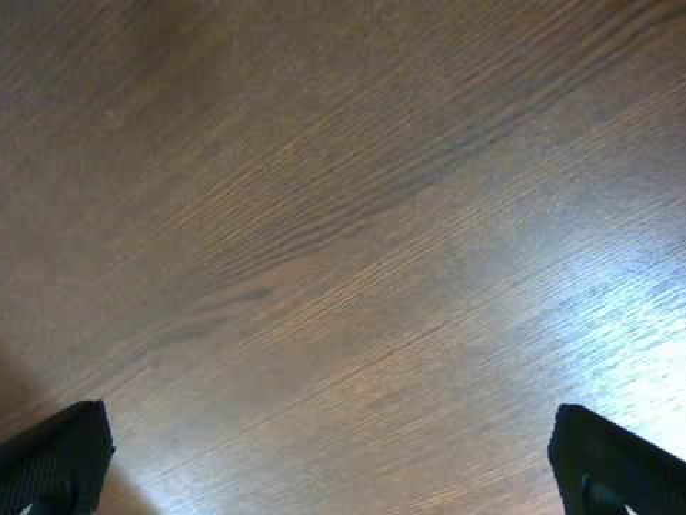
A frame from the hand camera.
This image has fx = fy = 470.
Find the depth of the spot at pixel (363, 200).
approx. 27.0 cm
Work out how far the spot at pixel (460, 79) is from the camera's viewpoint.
approx. 24.7 cm
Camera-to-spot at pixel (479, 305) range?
approx. 28.0 cm
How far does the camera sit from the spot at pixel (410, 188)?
approx. 26.5 cm
